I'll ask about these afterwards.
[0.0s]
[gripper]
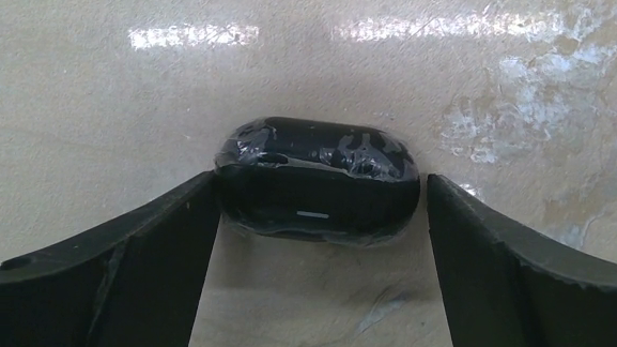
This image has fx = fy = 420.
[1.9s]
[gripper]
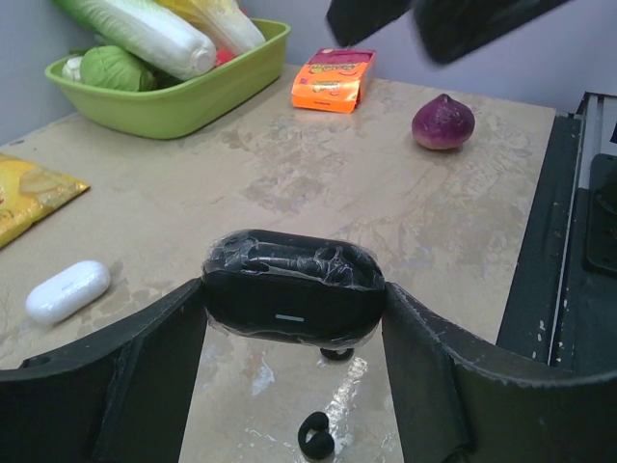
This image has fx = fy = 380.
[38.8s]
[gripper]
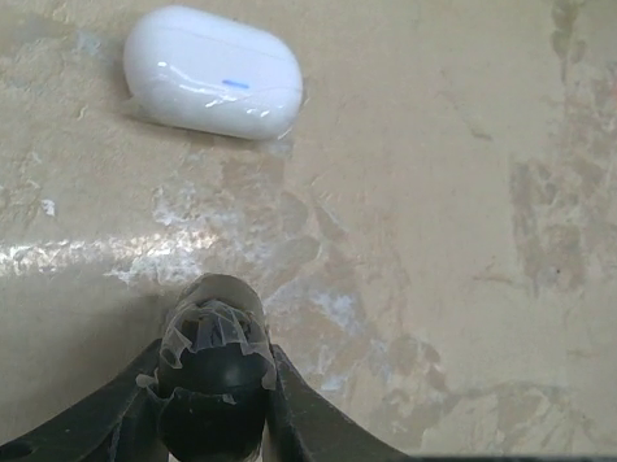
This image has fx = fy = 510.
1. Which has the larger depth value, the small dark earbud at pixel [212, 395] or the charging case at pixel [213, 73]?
the charging case
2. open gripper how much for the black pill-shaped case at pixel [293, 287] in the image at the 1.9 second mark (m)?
0.038 metres
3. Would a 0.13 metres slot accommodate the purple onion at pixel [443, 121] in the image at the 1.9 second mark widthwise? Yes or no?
yes
